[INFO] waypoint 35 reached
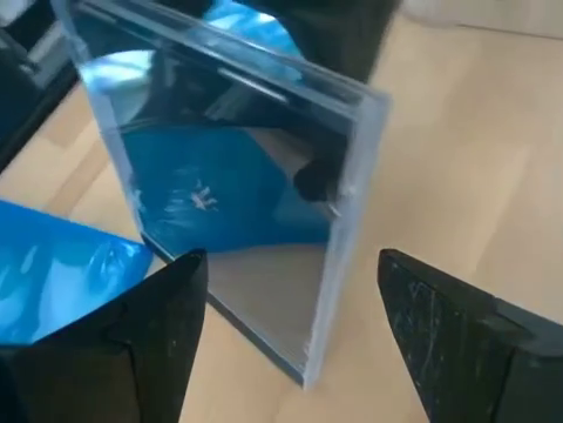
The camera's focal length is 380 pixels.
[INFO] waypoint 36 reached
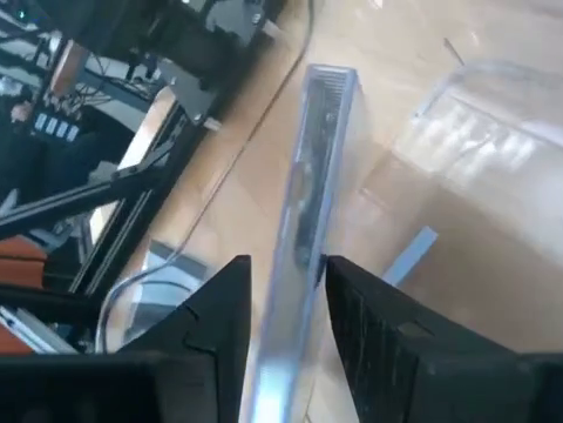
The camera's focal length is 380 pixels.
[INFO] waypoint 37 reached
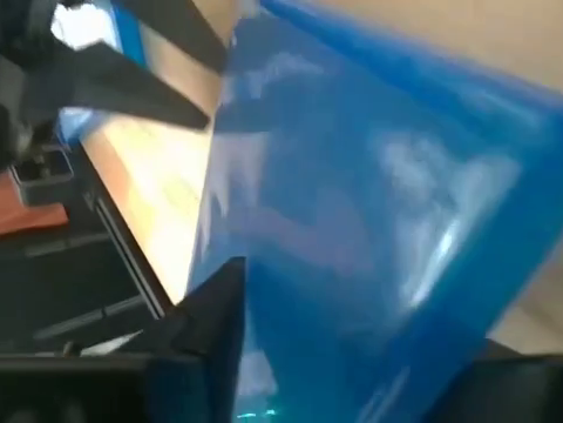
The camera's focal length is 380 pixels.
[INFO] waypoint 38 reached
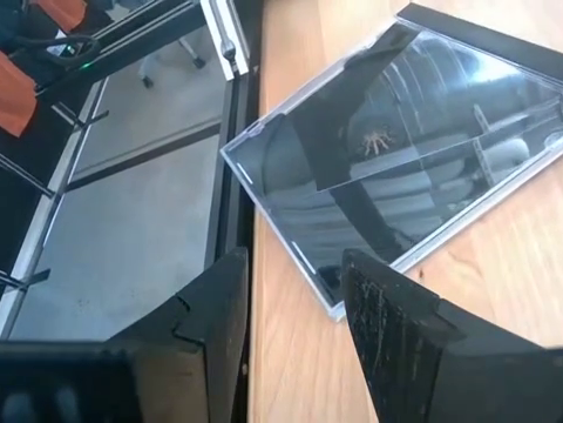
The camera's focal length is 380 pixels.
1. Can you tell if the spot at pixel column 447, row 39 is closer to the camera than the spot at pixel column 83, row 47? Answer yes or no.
Yes
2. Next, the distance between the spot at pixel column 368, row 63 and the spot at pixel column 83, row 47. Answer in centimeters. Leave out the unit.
35.0
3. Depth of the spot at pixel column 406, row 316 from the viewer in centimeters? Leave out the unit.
7.3
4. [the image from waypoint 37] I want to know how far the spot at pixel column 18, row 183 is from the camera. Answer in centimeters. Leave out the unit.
29.6
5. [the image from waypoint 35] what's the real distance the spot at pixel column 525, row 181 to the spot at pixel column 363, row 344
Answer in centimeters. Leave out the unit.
11.3
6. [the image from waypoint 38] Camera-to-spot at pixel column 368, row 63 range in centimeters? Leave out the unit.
23.4
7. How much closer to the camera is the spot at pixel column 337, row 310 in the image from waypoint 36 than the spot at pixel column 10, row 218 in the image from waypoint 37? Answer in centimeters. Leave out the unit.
193.7
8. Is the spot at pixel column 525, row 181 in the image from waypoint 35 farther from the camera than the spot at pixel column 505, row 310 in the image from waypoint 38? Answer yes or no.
Yes
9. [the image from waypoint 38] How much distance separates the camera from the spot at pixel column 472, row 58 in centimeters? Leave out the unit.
19.9
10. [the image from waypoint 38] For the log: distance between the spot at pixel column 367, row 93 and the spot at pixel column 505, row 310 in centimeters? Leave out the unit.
13.7
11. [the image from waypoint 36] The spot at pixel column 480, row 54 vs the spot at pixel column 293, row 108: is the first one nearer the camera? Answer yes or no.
Yes
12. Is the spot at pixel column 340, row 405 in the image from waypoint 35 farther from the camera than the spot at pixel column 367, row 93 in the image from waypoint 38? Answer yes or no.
No
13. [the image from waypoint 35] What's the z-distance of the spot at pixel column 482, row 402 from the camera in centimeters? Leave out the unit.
6.9
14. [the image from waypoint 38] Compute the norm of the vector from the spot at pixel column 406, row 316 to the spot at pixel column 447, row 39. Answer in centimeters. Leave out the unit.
19.5
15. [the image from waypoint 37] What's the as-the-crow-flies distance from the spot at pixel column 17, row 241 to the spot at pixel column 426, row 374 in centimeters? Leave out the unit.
241.5
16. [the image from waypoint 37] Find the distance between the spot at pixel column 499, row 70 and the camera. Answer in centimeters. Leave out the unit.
9.8
